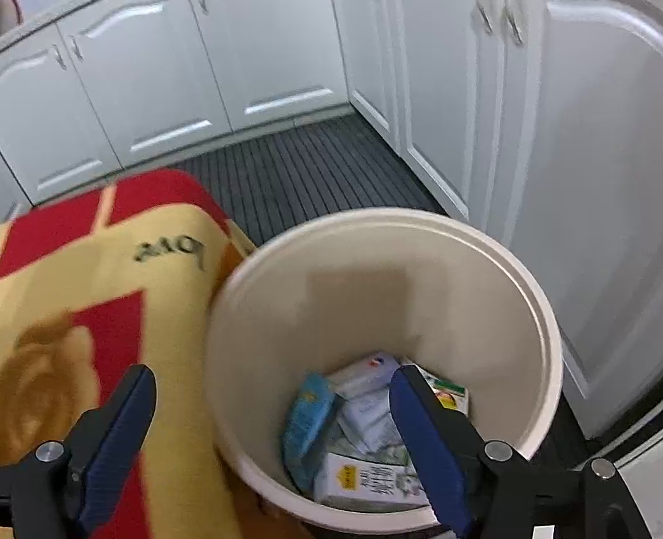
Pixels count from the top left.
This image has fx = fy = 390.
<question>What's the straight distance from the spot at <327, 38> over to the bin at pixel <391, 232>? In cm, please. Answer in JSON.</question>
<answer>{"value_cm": 117.4}</answer>
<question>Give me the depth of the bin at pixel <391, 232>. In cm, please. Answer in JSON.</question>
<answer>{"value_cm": 35.5}</answer>
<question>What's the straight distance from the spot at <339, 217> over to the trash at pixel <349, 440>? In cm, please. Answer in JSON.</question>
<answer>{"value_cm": 23.6}</answer>
